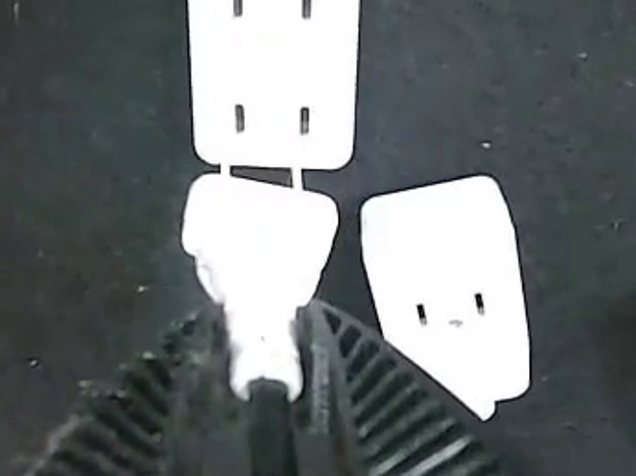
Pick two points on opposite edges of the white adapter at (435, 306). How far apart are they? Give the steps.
Actual span ≈ 3.0 cm
Edge pixels: (378, 318), (522, 289)
Span in the image = √((522 - 378)² + (318 - 289)²) = 147 px
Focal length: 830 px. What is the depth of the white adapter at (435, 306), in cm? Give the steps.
Depth = focal length × actual span / span in the image = 830 × 3.0 / 147 = 16.9 cm
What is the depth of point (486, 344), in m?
0.177
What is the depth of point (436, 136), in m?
0.174
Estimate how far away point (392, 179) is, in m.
0.179
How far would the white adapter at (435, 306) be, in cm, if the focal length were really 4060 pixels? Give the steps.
Depth = focal length × actual span / span in the image = 4060 × 3.0 / 147 = 82.9 cm
